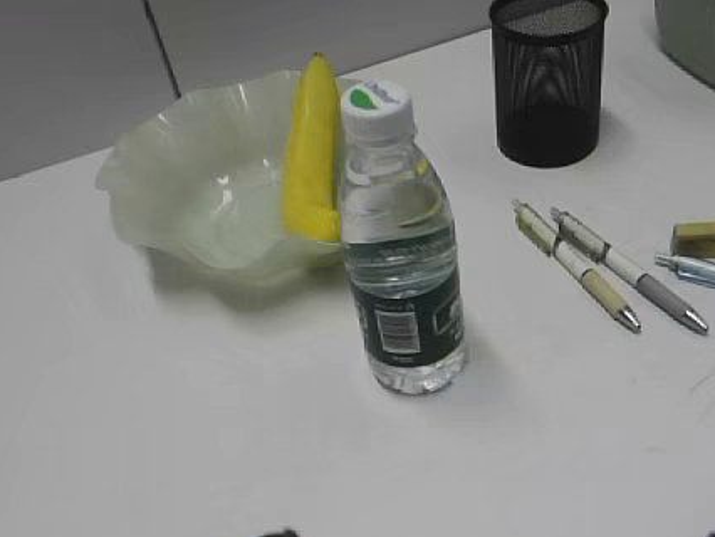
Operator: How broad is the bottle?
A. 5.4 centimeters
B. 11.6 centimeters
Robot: A.
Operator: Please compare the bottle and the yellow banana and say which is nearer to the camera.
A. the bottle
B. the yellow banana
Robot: A.
